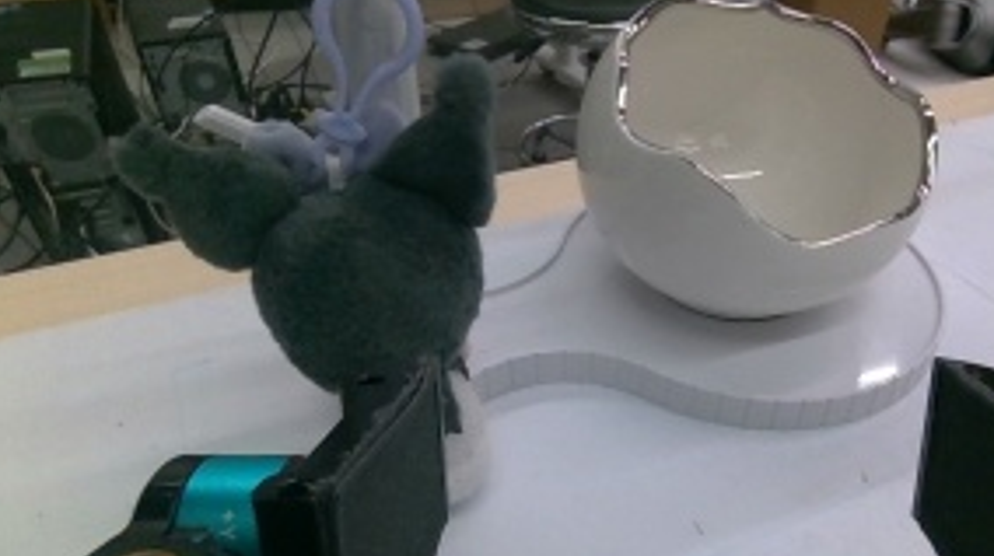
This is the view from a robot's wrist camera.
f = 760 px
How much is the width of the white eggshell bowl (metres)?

0.127

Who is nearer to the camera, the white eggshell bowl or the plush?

plush

